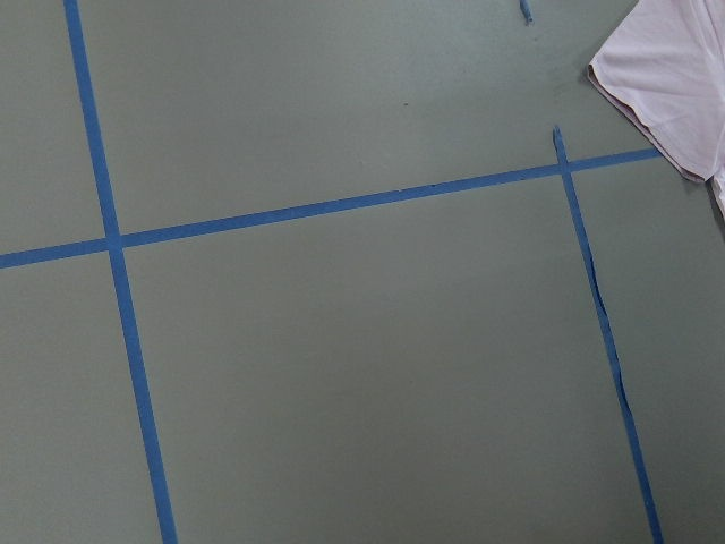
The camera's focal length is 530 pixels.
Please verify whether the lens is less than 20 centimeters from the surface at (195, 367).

no

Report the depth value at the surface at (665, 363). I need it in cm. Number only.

49.8

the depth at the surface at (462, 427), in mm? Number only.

444

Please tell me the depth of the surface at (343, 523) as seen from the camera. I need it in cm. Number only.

41.2

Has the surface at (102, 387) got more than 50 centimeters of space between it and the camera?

no

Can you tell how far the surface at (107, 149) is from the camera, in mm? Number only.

405

